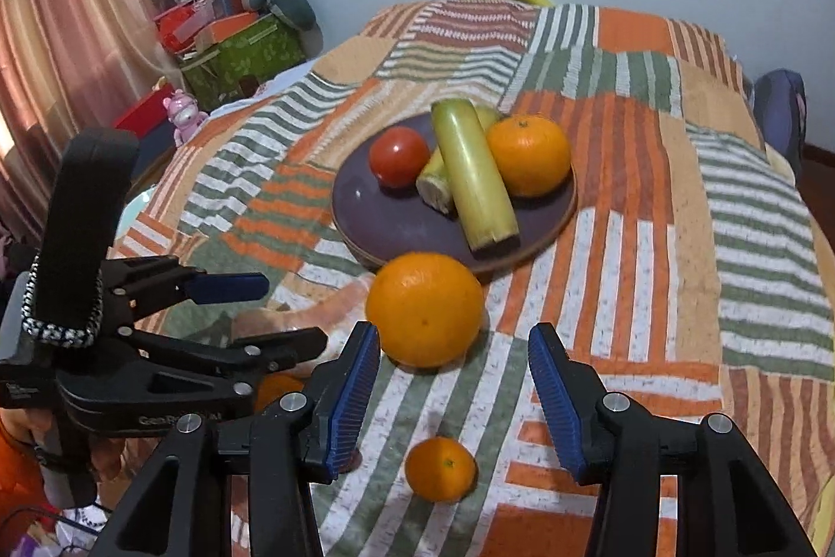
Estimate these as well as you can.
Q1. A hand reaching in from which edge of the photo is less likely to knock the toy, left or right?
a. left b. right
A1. b

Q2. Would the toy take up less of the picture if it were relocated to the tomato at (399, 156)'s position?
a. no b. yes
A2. a

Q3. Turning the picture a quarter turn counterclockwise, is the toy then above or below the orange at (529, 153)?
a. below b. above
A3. a

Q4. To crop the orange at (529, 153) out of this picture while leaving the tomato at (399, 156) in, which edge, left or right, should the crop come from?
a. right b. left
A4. a

